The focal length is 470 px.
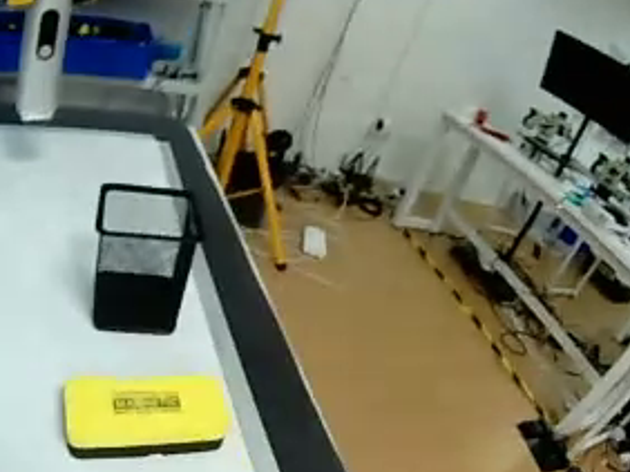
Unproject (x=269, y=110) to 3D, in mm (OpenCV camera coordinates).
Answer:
(-252, -716, 2613)

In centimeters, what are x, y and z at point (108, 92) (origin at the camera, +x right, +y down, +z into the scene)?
(-96.6, -71.0, 203.0)

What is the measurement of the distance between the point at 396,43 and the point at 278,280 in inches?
67.16

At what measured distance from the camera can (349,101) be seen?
2781mm

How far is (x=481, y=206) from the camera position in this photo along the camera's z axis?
362.8 cm

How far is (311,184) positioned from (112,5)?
1.507m

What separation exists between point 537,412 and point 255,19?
228.5 centimetres

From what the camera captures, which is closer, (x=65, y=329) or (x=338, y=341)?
(x=65, y=329)

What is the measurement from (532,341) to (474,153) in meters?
1.106

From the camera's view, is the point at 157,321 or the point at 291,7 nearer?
the point at 157,321

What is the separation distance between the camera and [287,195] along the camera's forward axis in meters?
2.545

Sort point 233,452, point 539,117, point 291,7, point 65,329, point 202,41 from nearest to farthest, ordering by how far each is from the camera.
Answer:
point 233,452
point 65,329
point 202,41
point 291,7
point 539,117

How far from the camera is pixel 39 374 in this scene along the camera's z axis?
0.288m

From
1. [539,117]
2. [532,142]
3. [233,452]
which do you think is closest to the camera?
[233,452]

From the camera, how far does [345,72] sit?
2.667 metres

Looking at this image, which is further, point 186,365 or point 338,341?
point 338,341

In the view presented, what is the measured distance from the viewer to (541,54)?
122.40 inches

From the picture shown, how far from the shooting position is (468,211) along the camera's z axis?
11.164 ft

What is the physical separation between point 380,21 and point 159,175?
237.6 cm

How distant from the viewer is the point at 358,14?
2500 mm

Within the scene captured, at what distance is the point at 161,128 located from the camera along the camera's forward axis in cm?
75.2

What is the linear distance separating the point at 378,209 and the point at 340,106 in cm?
66.0

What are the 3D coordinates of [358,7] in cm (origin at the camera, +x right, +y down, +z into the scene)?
(26.0, -131.6, 248.0)
